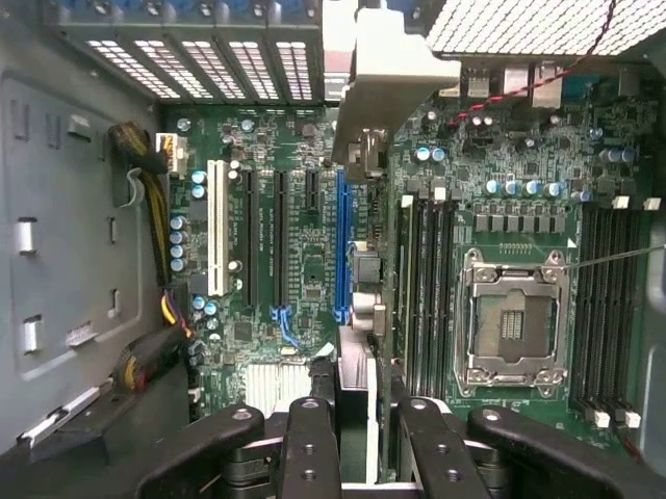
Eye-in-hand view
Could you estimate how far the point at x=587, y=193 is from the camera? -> approximately 26.4 centimetres
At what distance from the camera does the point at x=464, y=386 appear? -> approximately 27.8 centimetres
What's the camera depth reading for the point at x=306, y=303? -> approximately 27.5 centimetres
